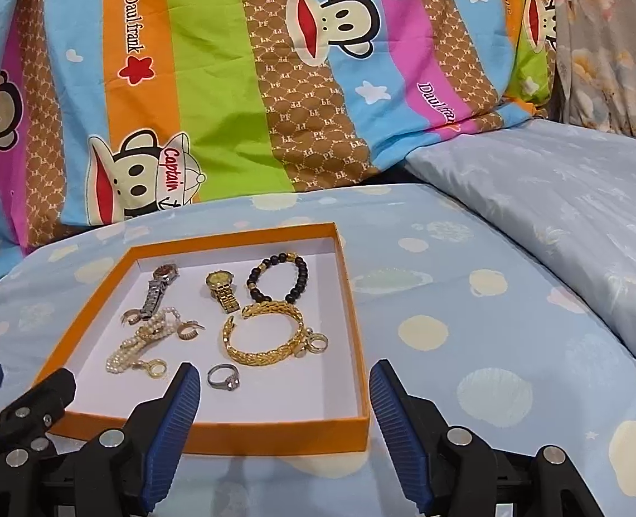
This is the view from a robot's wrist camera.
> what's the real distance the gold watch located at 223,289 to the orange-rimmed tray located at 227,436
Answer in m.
About 0.15 meters.
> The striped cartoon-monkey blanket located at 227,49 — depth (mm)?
About 538 millimeters.
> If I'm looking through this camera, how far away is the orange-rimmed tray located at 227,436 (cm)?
About 14 centimeters.
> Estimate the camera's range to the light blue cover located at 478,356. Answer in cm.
About 20 centimeters.
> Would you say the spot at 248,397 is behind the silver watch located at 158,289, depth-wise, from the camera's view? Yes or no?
No.
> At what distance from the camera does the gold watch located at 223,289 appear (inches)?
About 11 inches.
